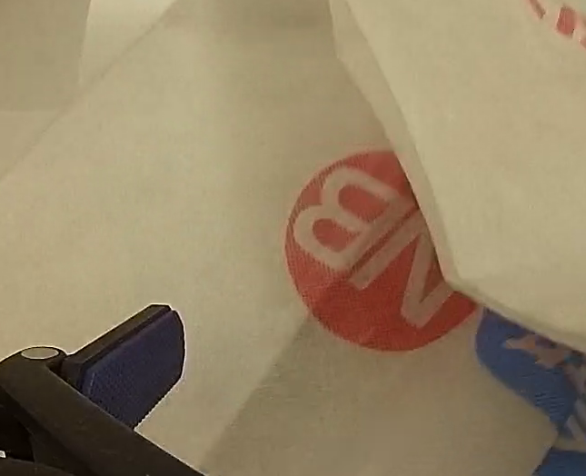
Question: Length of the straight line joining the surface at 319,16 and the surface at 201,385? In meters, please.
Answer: 0.131

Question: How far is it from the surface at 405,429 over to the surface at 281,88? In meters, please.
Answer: 0.115

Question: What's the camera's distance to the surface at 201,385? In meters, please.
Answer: 0.189

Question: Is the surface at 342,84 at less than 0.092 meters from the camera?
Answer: Nope

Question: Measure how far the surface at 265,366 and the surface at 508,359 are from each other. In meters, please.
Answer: 0.072

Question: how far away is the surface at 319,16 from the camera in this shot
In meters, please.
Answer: 0.231

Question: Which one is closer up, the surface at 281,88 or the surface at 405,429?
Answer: surface at 405,429

